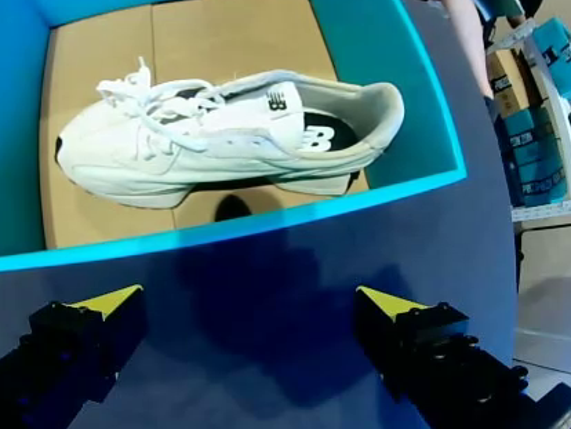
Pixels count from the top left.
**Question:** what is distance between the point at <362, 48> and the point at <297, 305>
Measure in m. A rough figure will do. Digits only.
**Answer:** 0.27

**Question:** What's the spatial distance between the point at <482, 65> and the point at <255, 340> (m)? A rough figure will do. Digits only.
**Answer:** 0.95

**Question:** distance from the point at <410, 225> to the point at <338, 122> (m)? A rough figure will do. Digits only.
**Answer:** 0.16

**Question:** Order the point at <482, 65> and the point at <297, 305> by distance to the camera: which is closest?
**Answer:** point at <297, 305>

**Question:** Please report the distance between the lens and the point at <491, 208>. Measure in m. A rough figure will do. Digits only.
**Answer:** 0.39

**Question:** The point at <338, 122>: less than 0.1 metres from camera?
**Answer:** no

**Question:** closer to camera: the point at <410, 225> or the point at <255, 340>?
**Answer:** point at <255, 340>

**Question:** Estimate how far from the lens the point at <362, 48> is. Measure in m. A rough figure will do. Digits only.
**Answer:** 0.26

